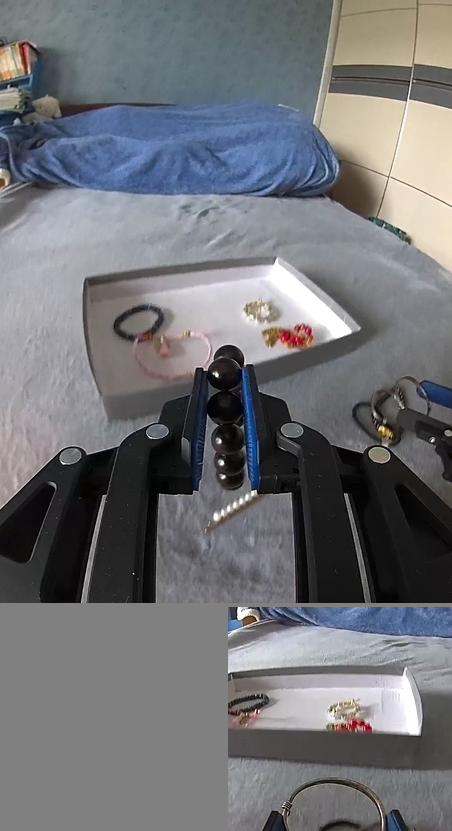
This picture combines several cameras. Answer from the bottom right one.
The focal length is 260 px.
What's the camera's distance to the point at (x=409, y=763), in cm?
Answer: 22.8 cm
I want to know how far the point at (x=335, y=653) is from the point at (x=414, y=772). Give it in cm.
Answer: 44.6 cm
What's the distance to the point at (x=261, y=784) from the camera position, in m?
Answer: 0.223 m
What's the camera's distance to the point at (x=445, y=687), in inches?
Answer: 16.4 in
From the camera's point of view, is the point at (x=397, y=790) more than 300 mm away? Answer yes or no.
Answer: No
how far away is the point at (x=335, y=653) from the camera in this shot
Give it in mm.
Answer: 617 mm
